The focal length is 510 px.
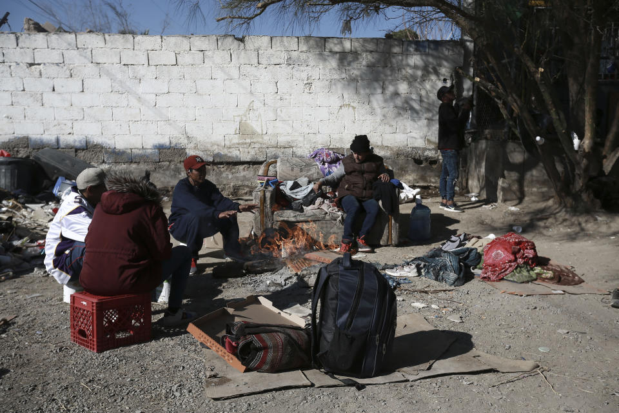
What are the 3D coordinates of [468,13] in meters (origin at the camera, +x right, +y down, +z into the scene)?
(2.17, -2.62, 6.93)

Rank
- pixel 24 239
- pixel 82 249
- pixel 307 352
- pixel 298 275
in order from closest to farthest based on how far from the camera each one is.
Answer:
pixel 307 352 < pixel 82 249 < pixel 298 275 < pixel 24 239

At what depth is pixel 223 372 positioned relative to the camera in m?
3.47

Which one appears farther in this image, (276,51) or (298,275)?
(276,51)

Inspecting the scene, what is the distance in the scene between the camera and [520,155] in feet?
29.0

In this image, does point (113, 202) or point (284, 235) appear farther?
point (284, 235)

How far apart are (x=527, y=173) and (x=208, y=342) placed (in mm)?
7032

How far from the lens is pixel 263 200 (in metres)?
6.81

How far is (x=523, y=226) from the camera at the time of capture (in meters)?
7.77

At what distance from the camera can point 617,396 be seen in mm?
3186

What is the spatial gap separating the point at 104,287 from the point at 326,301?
5.54 ft

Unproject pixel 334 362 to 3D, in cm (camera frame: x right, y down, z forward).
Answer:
(17, 102, 332)

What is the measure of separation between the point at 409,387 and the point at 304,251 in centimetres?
352

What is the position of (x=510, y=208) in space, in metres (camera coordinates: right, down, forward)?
(3.39, 0.04, 8.56)

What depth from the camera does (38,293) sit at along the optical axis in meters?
5.31

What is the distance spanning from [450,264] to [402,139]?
5.05m

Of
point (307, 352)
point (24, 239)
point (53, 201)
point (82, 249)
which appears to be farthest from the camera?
point (53, 201)

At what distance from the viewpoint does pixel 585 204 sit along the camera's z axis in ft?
25.6

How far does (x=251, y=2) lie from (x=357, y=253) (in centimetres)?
379

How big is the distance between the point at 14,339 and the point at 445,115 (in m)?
7.05

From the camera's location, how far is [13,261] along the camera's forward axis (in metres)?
6.20

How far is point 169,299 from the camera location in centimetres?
438
